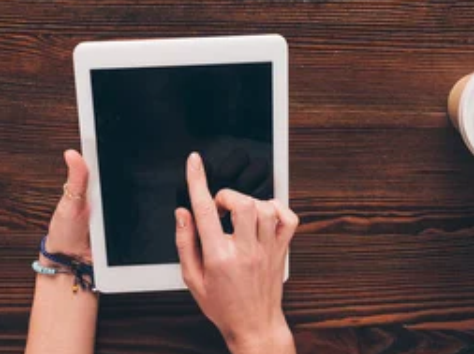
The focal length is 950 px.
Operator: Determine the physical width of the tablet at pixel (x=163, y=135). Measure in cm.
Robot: ~20 cm
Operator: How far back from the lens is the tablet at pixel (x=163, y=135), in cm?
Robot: ~78 cm
